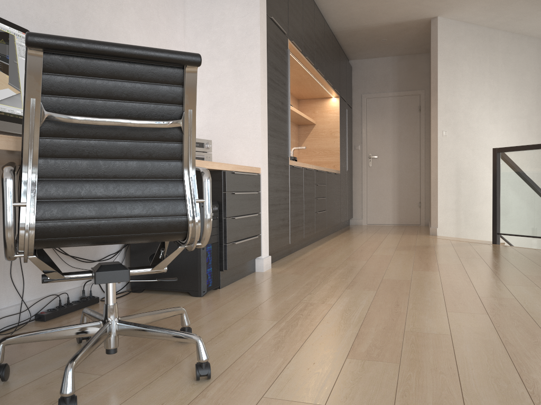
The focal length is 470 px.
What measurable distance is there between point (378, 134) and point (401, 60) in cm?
121

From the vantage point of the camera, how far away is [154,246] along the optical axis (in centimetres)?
266

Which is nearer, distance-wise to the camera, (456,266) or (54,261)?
(54,261)

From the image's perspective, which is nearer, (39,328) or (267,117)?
(39,328)

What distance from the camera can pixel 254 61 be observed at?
11.0ft

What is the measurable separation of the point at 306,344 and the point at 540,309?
126 cm

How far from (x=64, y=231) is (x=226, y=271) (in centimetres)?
162

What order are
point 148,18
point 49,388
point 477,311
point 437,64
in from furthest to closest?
point 437,64 > point 148,18 > point 477,311 > point 49,388

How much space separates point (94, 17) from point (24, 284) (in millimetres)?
1460

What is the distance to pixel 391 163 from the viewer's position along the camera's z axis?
24.6ft

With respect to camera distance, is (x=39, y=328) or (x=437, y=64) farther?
(x=437, y=64)

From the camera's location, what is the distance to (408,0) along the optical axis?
5254 millimetres

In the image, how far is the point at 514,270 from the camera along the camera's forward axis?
10.9 feet

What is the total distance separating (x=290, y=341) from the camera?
1.82 m

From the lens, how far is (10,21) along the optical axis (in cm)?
203

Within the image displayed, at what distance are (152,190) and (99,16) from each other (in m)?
1.63

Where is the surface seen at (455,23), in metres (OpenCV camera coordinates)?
(2.32, -2.24, 5.88)

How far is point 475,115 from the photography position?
607 centimetres

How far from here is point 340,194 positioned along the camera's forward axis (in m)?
6.57

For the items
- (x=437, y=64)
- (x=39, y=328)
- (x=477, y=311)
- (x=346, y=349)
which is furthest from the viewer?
(x=437, y=64)

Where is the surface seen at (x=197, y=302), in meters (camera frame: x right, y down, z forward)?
(-0.38, 0.53, 2.45)

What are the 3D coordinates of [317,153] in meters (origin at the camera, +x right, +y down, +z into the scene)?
(0.67, -0.69, 6.63)

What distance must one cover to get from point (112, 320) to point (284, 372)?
0.58 meters
